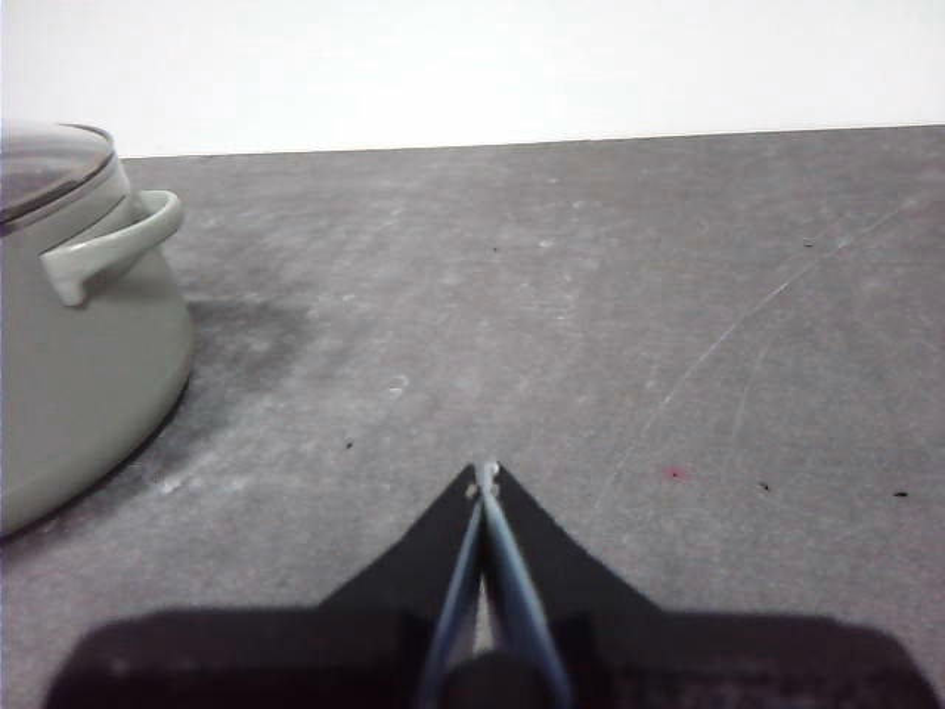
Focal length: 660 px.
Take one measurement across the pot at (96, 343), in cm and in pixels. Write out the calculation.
Real size: about 18.0 cm
Opposite edges: (96, 130), (96, 477)
Size in the image = 477 - 130 = 347 px
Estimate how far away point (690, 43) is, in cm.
67.8
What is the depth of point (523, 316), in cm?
42.9
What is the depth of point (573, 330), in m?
0.41
